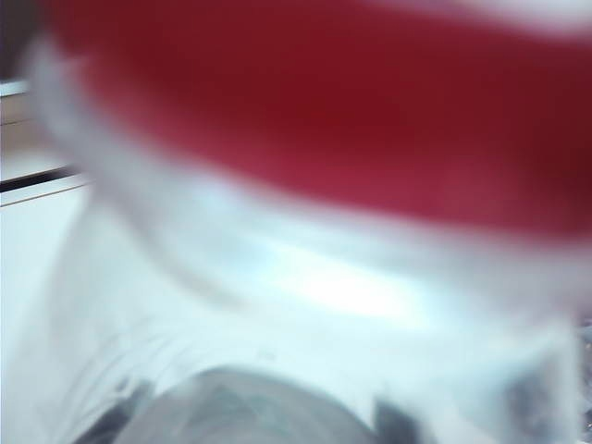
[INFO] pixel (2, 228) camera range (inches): 11
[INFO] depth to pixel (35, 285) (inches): 10
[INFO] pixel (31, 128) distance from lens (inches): 14
